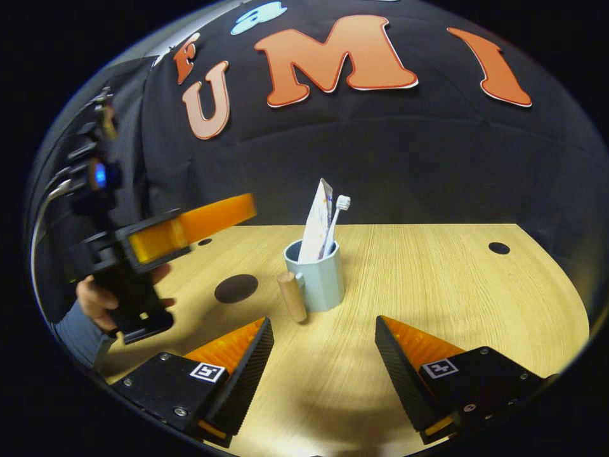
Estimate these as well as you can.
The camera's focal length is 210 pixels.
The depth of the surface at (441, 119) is 297 millimetres.
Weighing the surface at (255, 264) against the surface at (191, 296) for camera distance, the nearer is the surface at (191, 296).
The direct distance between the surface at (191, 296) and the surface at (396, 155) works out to 554 millimetres.
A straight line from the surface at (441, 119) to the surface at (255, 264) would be 545 millimetres long.
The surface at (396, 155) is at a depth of 397 millimetres.
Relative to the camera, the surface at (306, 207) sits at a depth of 576 millimetres.
